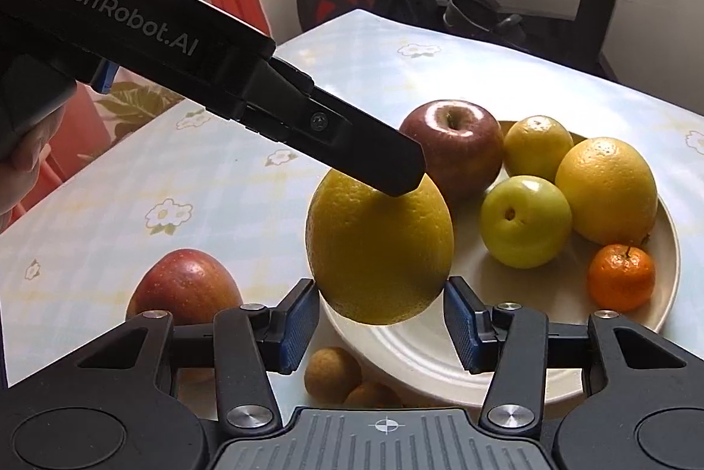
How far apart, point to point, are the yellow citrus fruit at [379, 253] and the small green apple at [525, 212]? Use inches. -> My estimate is 4.1 in.
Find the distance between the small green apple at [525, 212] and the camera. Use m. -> Estimated at 0.203 m.
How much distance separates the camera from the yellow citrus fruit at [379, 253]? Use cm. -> Roughly 12.4 cm.
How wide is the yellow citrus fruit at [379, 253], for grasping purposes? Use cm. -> I'd say 4.5 cm.
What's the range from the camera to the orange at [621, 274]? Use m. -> It's roughly 0.182 m from the lens.
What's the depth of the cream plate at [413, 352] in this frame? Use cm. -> Approximately 20.1 cm.
